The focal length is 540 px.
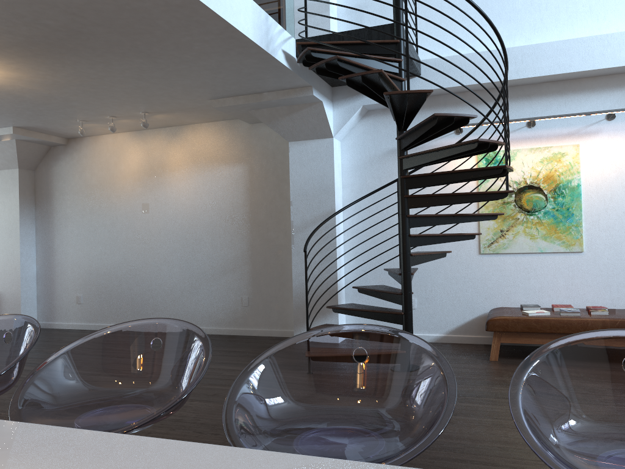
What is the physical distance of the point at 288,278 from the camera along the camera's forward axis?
285 inches

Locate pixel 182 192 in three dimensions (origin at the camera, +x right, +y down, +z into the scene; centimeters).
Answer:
(-188, -60, 781)

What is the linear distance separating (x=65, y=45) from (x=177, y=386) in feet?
13.4

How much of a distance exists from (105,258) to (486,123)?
5.80 metres

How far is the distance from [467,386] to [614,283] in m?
2.52

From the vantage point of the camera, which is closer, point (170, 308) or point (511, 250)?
point (511, 250)

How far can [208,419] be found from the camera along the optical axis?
3.86m

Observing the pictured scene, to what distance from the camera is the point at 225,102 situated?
644cm

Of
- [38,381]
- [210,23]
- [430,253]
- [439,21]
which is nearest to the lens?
[38,381]

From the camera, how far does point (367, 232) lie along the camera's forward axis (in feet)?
22.5

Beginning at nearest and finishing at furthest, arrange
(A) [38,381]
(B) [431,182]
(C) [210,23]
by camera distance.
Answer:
(A) [38,381]
(C) [210,23]
(B) [431,182]

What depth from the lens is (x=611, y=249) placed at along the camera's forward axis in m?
5.91

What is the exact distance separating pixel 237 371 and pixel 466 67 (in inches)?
165

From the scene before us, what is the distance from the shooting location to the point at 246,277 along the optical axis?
7.45m

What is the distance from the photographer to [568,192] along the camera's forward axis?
6.06 metres

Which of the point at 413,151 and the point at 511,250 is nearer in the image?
the point at 511,250

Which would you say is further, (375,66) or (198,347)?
(375,66)

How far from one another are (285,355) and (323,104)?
209 inches

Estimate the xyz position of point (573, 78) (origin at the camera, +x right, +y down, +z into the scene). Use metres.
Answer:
(2.90, -1.73, 6.02)

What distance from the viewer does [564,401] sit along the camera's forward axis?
1.22m

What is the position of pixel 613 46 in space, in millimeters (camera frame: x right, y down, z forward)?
(3142, -1962, 5657)

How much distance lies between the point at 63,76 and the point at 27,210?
13.0ft

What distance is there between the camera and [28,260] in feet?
28.3
